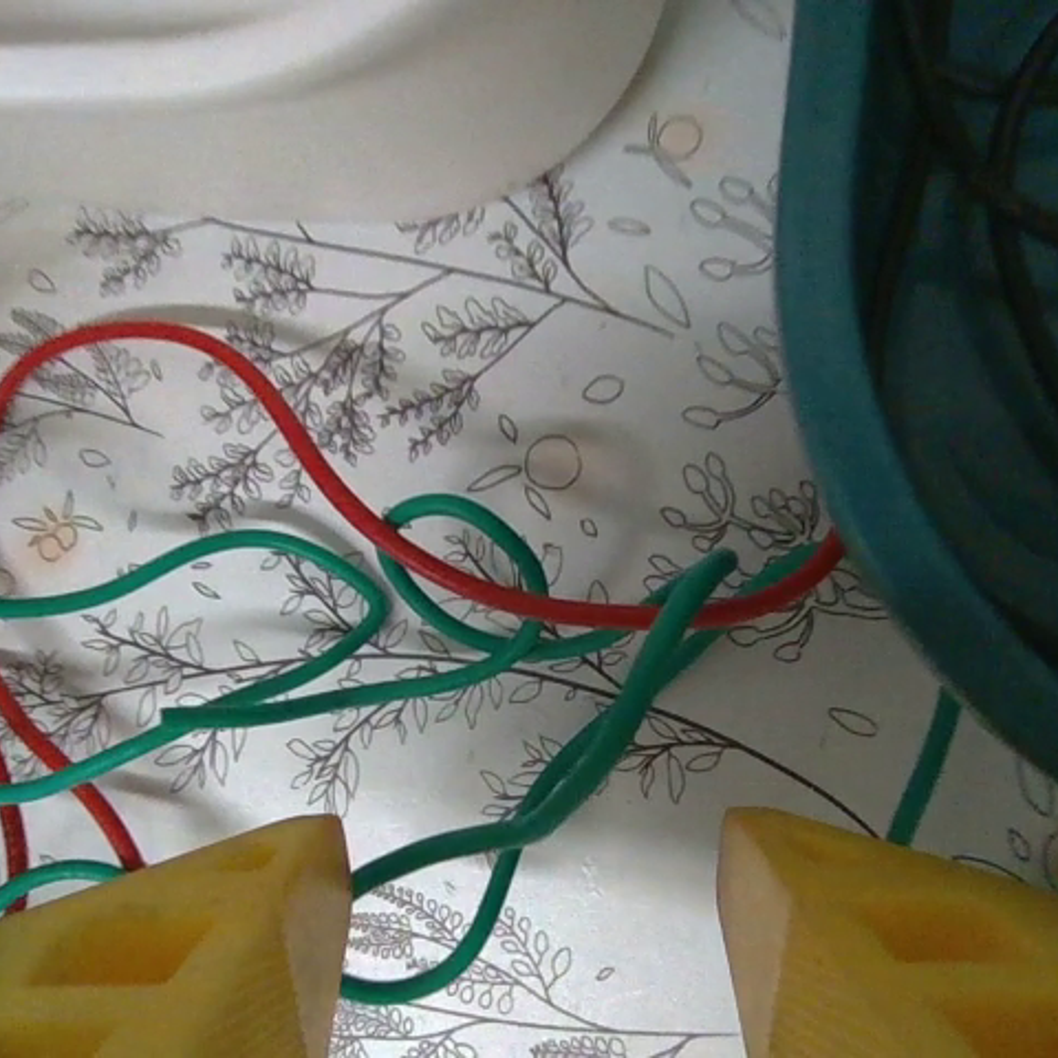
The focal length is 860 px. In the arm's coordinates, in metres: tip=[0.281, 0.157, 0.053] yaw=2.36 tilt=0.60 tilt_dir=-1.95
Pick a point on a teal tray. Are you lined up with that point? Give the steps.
Teal tray: pixel (946, 472)
Where the gripper would land if lowered vertically: (599, 787)
Error right in the image ≈ 0.052 m
Error up in the image ≈ 0.044 m
Image right, in the arm's axes = (cos(yaw), sin(yaw)) = (cos(2.36), sin(2.36)) = (-0.710, 0.704)
Image up, in the arm's axes = (-sin(yaw), cos(yaw)) = (-0.704, -0.710)
Move = error right × image right + error up × image up = 0.052 × (-0.710, 0.704) + 0.044 × (-0.704, -0.710) = (-0.068, 0.005) m
New position = tip + move = (0.281, 0.157) + (-0.068, 0.005) = (0.213, 0.162) m
Length of the move = √((-0.068)² + 0.005²) = 0.068 m
Lined up (within 0.02 m)? 0.068 ≥ 0.02, so no
